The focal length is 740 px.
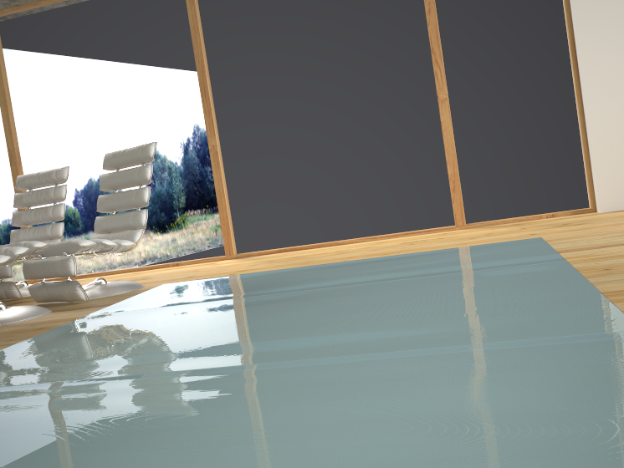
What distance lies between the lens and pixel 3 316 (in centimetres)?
405

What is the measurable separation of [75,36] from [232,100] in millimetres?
1531

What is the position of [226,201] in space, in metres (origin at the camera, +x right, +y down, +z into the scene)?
(-0.71, -0.27, 6.13)

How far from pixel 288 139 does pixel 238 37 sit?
0.93 metres

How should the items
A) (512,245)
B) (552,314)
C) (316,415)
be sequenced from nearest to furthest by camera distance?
(316,415)
(552,314)
(512,245)

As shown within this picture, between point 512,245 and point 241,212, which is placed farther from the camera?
point 241,212

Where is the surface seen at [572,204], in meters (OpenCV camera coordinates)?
(1.93, -0.22, 5.63)

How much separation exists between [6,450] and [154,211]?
4.69m

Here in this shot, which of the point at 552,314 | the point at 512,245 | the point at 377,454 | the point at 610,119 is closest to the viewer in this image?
the point at 377,454

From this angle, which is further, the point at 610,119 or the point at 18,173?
the point at 18,173

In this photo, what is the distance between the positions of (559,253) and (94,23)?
4421 millimetres

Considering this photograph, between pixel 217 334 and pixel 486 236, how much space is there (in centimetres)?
266

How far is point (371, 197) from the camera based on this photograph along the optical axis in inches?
233

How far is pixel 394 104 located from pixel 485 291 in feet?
10.4

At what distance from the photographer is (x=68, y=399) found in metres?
2.09

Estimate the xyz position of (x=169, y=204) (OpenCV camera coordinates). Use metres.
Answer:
(-1.21, -0.25, 6.25)

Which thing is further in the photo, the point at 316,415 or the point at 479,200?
the point at 479,200

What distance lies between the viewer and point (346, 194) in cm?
595

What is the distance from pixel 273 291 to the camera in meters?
3.79

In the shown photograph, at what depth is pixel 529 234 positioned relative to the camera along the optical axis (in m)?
4.73

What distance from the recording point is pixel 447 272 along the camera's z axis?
11.7ft

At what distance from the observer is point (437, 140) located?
19.0 ft

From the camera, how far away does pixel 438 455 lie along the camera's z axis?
1319mm
